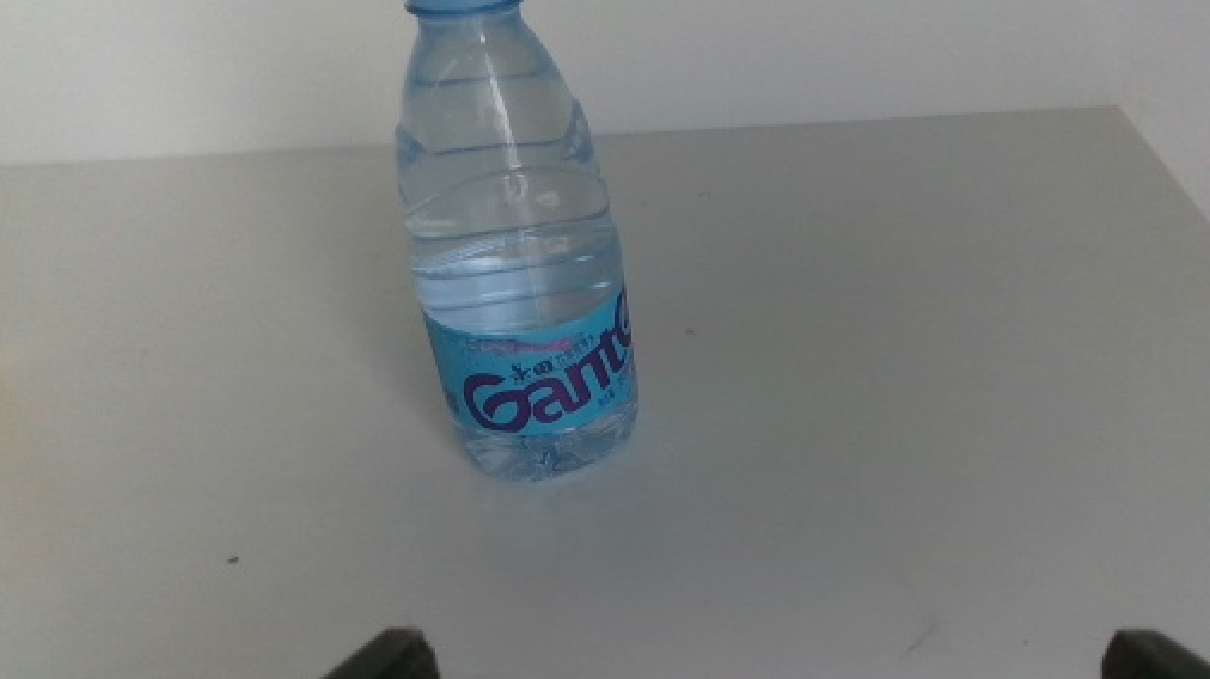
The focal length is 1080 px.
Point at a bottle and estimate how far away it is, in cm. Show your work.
Pixel: (503, 187)
Endpoints: (409, 244), (608, 204)
Size in the image = sqrt((608 - 409)**2 + (244 - 204)**2) = 203 px
Actual size ~ 6.2 cm
Distance = focal length * actual size / size in the image = 1080 * 6.2 / 203 = 33.0 cm
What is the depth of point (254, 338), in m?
0.461
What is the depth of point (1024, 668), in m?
0.287
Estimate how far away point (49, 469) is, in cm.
39.0
